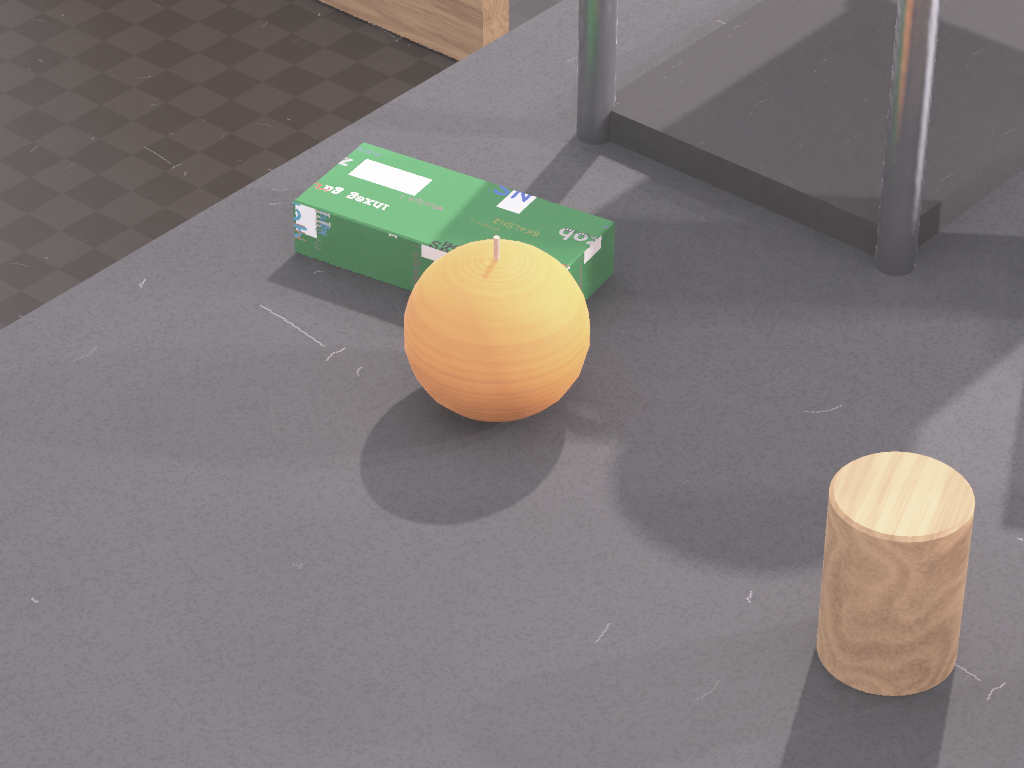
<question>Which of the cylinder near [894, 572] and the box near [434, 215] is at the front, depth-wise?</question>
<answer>the cylinder</answer>
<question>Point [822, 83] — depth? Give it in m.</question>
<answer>~1.40 meters</answer>
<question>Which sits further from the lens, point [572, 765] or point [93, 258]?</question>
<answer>point [93, 258]</answer>
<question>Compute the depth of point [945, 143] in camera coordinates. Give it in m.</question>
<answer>~1.35 meters</answer>
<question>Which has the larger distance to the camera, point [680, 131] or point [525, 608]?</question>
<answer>point [680, 131]</answer>
